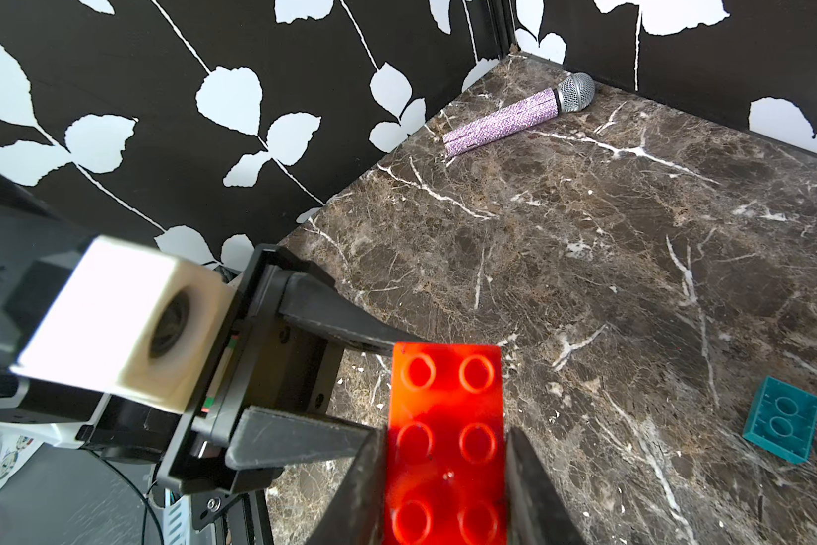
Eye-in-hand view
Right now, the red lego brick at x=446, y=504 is 14 millimeters from the gripper tips.
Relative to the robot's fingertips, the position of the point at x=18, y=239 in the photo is higher.
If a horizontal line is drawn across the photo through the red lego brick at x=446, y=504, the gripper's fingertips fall above it.
